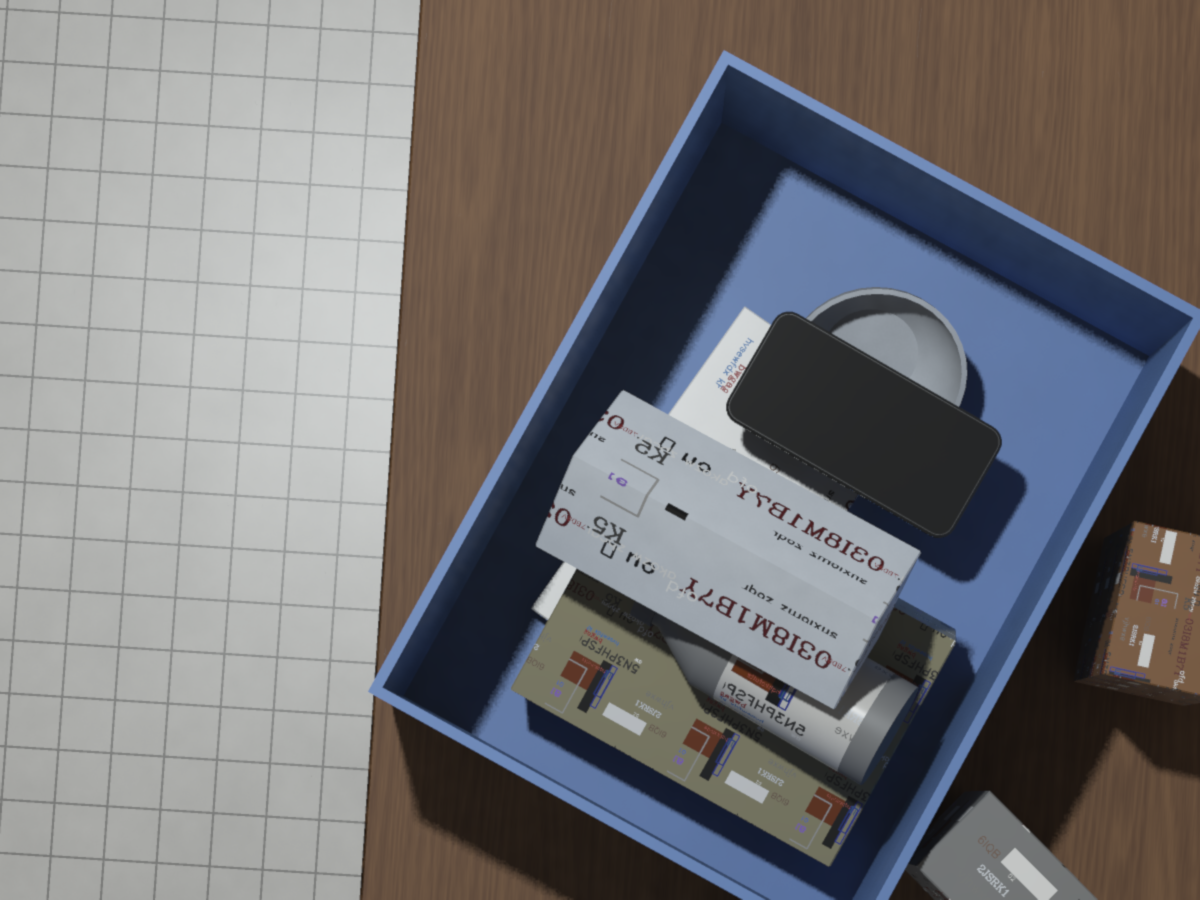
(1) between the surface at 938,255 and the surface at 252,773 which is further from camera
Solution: The surface at 252,773.
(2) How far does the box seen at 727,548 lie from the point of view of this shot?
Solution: 8.1 feet.
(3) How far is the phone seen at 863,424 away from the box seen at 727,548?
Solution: 0.6 feet.
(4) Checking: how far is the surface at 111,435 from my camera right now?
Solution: 11.5 feet.
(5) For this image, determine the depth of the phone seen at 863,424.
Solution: 8.5 feet.
